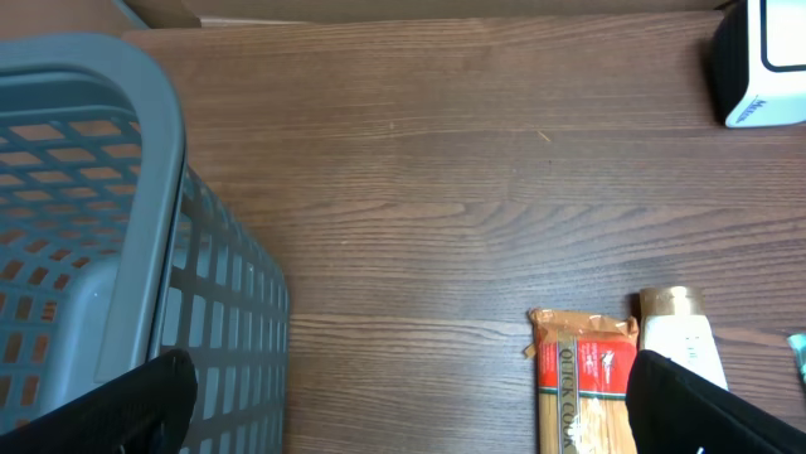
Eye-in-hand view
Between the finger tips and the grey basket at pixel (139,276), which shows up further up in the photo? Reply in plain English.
The grey basket at pixel (139,276) is further up in the photo.
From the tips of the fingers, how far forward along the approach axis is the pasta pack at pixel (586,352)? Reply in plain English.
Approx. 7.9 inches.
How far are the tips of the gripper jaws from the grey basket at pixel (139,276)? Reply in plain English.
My estimate: 4.4 inches.
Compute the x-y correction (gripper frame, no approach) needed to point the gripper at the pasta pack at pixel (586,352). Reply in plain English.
Move the gripper 6.2 inches to the right and 7.1 inches down.
